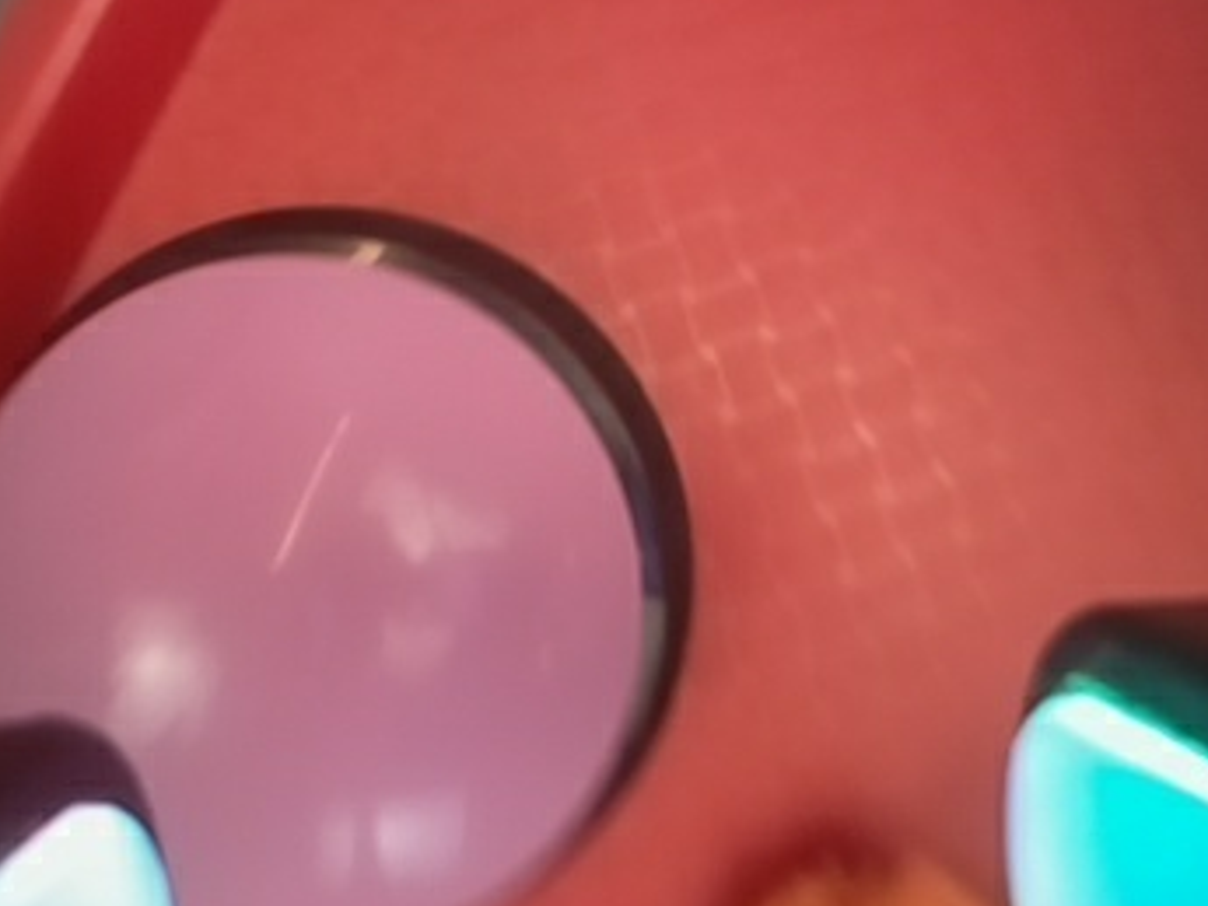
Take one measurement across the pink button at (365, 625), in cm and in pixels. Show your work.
Real size ≈ 7.1 cm
Endpoints: (30, 364), (602, 809)
Size in pixels = √((602 − 30)² + (809 − 364)²) = 725 px
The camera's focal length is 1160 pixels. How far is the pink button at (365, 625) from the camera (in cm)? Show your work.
Distance from the camera = focal length × real size ÷ size in pixels = 1160 × 7.1 ÷ 725 = 11.4 cm
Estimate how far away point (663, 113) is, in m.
0.147
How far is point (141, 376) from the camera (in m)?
0.111
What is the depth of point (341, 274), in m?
0.114
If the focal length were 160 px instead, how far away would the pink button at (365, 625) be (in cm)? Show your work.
Distance from the camera = focal length × real size ÷ size in pixels = 160 × 7.1 ÷ 725 = 1.6 cm
